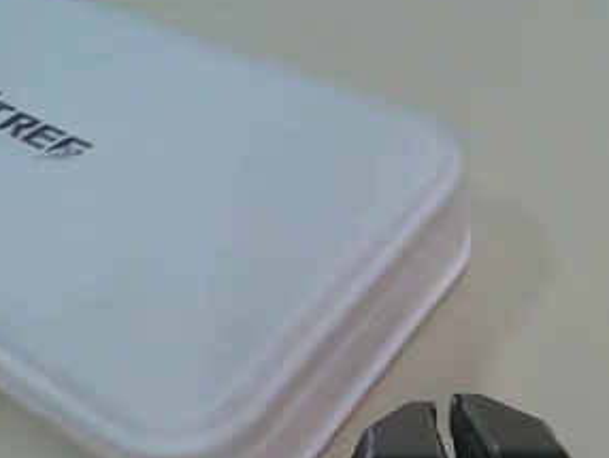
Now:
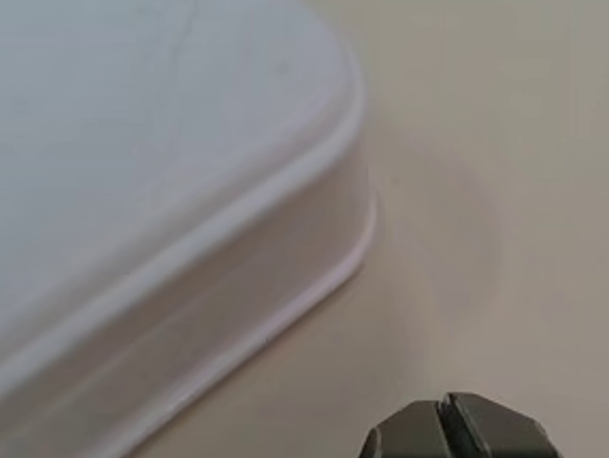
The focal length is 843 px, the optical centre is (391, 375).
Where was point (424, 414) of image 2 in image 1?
on the gripper
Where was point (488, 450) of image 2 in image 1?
on the gripper
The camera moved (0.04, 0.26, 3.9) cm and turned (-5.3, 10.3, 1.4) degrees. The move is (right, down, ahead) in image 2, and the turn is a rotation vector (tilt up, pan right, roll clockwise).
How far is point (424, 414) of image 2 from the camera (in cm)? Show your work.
Match in image 1: it moves with the camera, so can't triangulate
Estimated depth ≈ 8.1 cm
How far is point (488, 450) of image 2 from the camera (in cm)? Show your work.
Match in image 1: it moves with the camera, so can't triangulate
Estimated depth ≈ 7.2 cm
